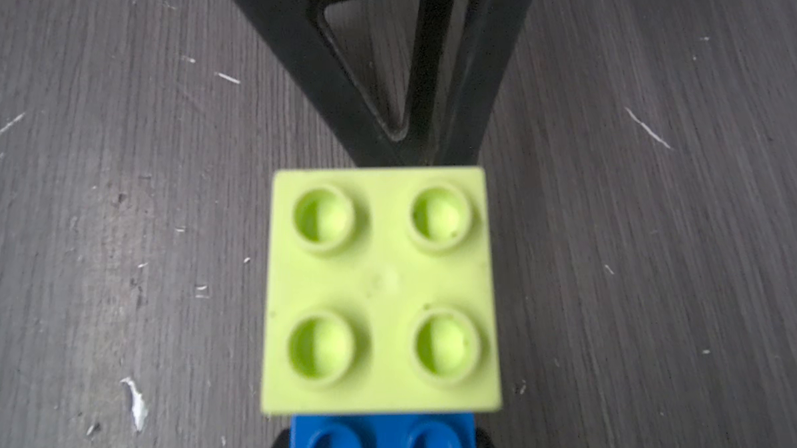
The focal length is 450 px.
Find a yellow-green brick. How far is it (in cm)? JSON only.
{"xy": [380, 338], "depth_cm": 6.9}
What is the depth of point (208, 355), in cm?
14.9
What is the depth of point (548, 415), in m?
0.15
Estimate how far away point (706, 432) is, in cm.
15.5
